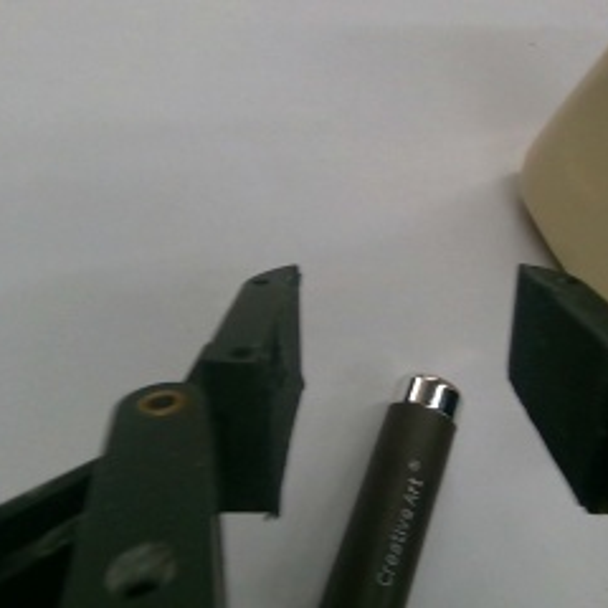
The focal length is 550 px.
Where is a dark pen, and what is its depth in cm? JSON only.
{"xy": [388, 520], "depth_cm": 12.7}
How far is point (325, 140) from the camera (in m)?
0.203
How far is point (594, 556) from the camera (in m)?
0.157
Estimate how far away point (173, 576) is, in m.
0.048
